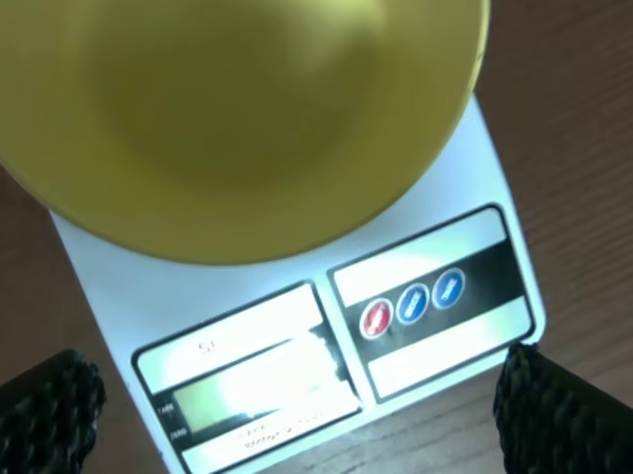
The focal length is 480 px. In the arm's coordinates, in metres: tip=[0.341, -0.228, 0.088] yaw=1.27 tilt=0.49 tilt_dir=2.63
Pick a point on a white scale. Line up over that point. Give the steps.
White scale: pixel (274, 351)
Spot straight below the gripper: (276, 311)
Error right in the picture ≈ -0.001 m
Error up in the picture ≈ -0.015 m
Picture right, in the arm's axes = (cos(yaw), sin(yaw)) = (cos(1.27), sin(1.27)) = (0.296, 0.955)
Picture up, in the arm's axes = (-sin(yaw), cos(yaw)) = (-0.955, 0.296)
Move = error right × picture right + error up × picture up = -0.001 × (0.296, 0.955) + (-0.015) × (-0.955, 0.296) = (0.014, -0.005) m
Target = tip + move = (0.341, -0.228) + (0.014, -0.005) = (0.355, -0.233) m
Length of the move = √(0.014² + (-0.005)²) = 0.015 m
Lined up already (within 0.02 m)? 0.015 < 0.02, so yes
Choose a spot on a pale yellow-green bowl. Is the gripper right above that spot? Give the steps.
Pale yellow-green bowl: pixel (214, 88)
Spot straight below the gripper: (276, 311)
Error right in the picture ≈ -0.021 m
Error up in the picture ≈ 0.071 m
Picture right, in the arm's axes = (cos(yaw), sin(yaw)) = (cos(1.27), sin(1.27)) = (0.296, 0.955)
Picture up, in the arm's axes = (-sin(yaw), cos(yaw)) = (-0.955, 0.296)
Move = error right × picture right + error up × picture up = -0.021 × (0.296, 0.955) + 0.071 × (-0.955, 0.296) = (-0.074, 0.001) m
Target = tip + move = (0.341, -0.228) + (-0.074, 0.001) = (0.267, -0.227) m
Length of the move = √((-0.074)² + 0.001²) = 0.074 m
Lined up (within 0.02 m)? 0.074 ≥ 0.02, so no
